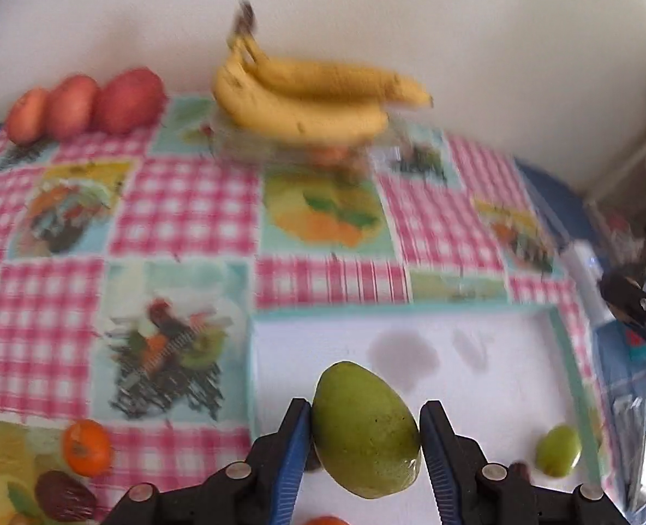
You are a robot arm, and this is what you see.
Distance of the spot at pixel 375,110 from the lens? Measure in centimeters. 30 centimeters
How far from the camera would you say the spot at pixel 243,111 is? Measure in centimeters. 25 centimeters
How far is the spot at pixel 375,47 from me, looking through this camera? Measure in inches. 13 inches
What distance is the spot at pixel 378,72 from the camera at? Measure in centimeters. 28 centimeters
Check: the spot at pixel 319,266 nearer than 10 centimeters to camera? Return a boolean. false
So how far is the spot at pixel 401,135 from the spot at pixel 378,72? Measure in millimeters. 67 millimeters
